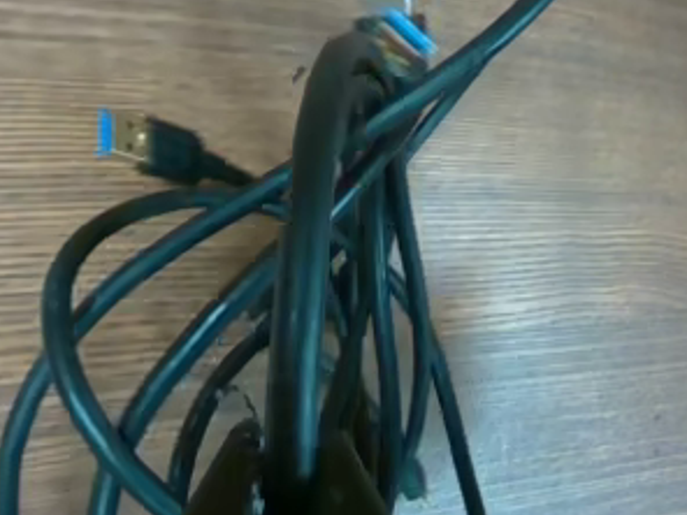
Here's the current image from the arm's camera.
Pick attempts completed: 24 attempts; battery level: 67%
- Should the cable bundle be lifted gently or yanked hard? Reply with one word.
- Gently
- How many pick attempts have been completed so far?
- 24 pick attempts have been completed.
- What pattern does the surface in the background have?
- It has a streaky wood-grain pattern running roughly sideways.
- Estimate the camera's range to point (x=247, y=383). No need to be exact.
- 9 in.
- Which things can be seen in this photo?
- A bundle of dark cables with blue-tipped plugs lies on a wood-grain surface, with dark gripper parts at the bottom edge.
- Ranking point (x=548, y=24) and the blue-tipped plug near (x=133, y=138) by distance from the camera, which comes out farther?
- Point (x=548, y=24).
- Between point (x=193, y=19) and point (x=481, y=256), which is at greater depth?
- Point (x=481, y=256).
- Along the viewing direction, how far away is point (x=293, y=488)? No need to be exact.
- 3 in.
